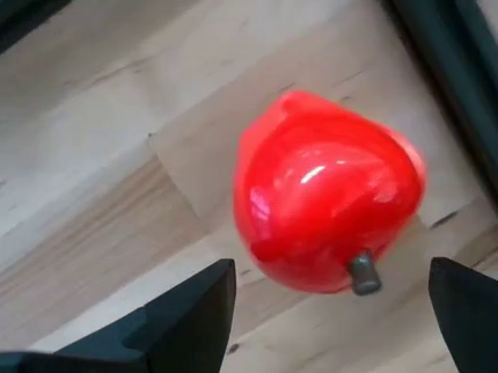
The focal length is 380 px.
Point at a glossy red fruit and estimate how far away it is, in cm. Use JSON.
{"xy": [331, 169], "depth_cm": 10.0}
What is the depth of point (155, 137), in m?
0.15
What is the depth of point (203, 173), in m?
0.15
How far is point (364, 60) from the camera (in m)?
0.14
